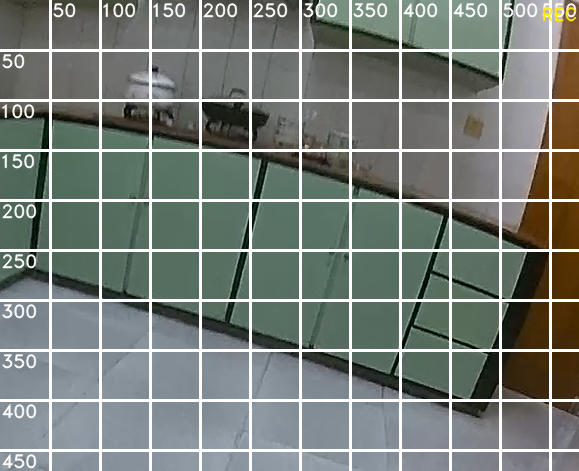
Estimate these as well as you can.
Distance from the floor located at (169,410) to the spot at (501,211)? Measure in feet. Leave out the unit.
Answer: 6.2
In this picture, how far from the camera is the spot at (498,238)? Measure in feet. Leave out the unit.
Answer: 6.9
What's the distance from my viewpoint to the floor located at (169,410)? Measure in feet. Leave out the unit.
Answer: 5.3
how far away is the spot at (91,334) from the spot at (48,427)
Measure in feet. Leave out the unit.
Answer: 2.1
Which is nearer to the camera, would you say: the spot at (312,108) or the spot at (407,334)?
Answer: spot at (407,334)
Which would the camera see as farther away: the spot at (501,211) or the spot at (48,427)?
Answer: spot at (501,211)
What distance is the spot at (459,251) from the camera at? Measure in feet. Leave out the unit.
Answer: 7.0
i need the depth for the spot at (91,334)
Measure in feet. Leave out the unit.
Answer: 6.4
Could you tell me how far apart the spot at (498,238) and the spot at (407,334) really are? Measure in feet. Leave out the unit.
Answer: 1.8
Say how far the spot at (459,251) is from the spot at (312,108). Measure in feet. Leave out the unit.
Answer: 3.2
